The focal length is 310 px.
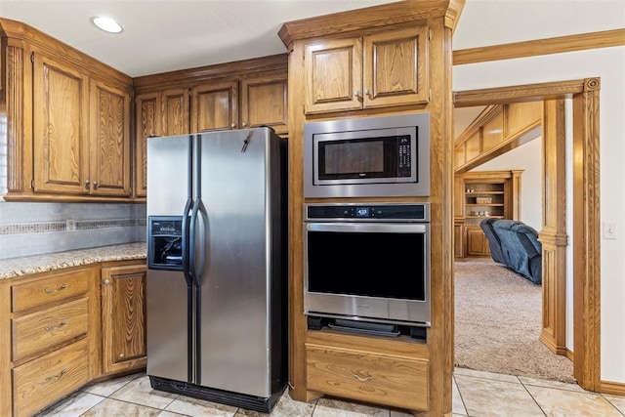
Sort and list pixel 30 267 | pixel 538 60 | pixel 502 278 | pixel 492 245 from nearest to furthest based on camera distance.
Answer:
1. pixel 30 267
2. pixel 538 60
3. pixel 502 278
4. pixel 492 245

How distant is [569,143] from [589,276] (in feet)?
3.64

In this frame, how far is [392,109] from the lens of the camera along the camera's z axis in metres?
1.84

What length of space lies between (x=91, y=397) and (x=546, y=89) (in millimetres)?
3756

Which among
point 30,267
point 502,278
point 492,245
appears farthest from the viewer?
point 492,245

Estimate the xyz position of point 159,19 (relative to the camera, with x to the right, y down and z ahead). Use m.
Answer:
(-0.95, -1.18, 1.90)

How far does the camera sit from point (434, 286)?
5.72 feet

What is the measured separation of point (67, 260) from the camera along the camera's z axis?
2.03m

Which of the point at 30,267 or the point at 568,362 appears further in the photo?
the point at 568,362

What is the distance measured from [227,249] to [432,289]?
4.12ft

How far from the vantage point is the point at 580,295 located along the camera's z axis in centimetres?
214

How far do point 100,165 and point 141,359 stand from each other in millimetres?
1576

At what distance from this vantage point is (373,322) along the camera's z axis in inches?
72.1

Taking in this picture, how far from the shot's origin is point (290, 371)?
2.01 meters

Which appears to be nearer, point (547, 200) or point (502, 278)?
point (547, 200)

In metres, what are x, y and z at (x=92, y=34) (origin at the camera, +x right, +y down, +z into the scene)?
(-1.51, -1.19, 2.09)

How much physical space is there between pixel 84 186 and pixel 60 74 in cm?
82

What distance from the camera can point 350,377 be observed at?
1853 millimetres

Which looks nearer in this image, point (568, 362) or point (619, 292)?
point (619, 292)

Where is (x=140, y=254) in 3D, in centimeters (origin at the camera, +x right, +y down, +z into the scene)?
(-130, 35, 231)

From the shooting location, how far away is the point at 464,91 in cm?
228

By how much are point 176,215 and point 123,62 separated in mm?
1435

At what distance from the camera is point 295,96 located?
6.57 ft
